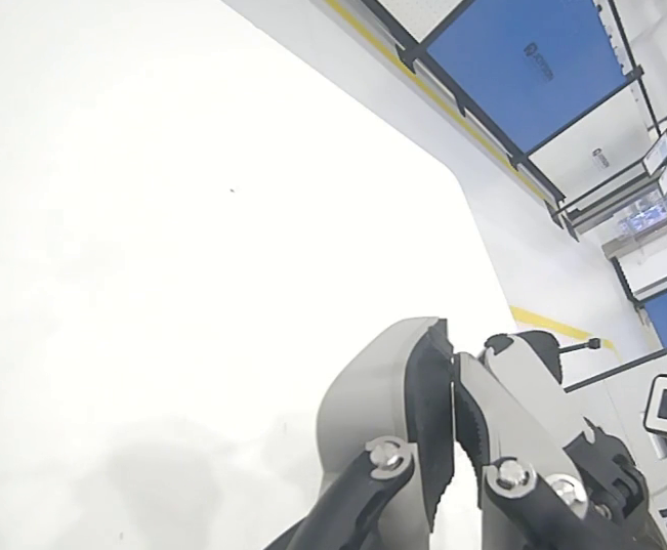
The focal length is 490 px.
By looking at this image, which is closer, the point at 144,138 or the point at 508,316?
the point at 144,138

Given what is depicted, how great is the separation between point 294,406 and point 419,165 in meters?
0.421

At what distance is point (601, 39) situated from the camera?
8.012 feet

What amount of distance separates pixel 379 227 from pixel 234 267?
0.195 meters

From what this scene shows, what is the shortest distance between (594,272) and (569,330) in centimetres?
115.0

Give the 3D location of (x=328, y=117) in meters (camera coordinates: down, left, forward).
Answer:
(-0.159, -0.001, 0.527)

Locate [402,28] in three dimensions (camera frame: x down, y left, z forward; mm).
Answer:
(-1165, -353, 2425)

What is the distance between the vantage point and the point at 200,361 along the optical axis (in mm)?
285

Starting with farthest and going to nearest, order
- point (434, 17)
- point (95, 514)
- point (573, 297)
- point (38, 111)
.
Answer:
point (573, 297) > point (434, 17) > point (38, 111) > point (95, 514)

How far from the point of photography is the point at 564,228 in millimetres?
3382

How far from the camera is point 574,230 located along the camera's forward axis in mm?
3453

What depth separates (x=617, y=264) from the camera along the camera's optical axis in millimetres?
3563

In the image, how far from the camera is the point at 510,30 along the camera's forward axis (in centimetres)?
242.0

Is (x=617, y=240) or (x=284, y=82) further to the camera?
(x=617, y=240)

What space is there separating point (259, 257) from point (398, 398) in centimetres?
26.7

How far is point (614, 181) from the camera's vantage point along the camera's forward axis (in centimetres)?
325.6

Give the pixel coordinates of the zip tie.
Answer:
(587, 345)

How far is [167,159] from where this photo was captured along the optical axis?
35.1 centimetres
